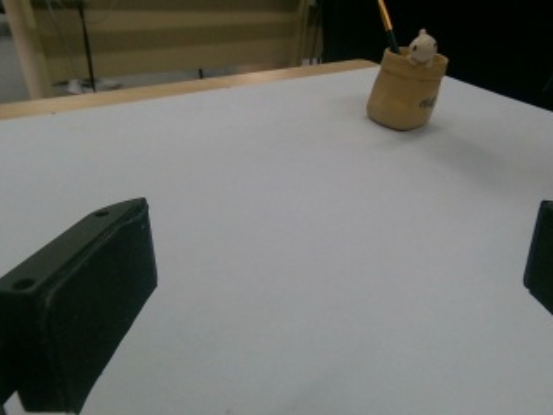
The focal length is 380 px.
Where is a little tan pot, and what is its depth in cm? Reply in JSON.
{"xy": [406, 89], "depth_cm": 40.8}
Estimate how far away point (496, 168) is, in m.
0.383
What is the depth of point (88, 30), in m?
1.339
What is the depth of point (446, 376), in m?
0.184
